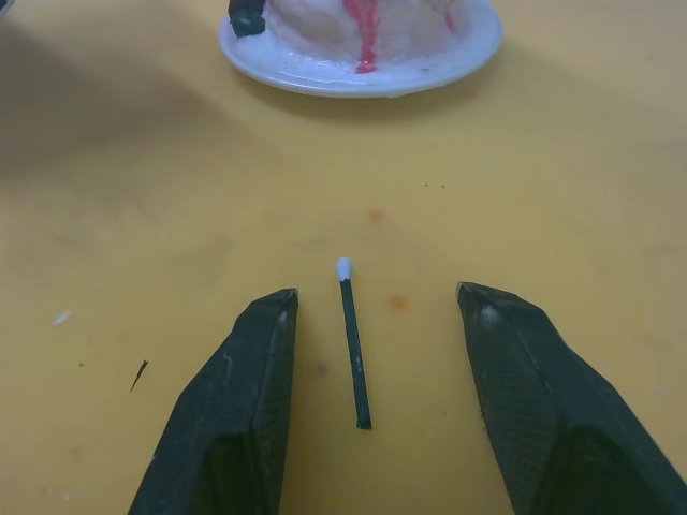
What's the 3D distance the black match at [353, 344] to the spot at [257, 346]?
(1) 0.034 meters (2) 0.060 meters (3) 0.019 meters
1
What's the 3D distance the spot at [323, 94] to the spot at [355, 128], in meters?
0.017 meters
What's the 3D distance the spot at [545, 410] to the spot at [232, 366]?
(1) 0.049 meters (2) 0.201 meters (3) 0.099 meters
1
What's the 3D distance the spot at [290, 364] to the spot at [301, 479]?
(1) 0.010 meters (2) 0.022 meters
2
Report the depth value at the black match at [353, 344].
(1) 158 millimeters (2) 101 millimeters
2
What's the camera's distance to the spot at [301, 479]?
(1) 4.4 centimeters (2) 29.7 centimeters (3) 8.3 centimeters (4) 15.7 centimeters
3
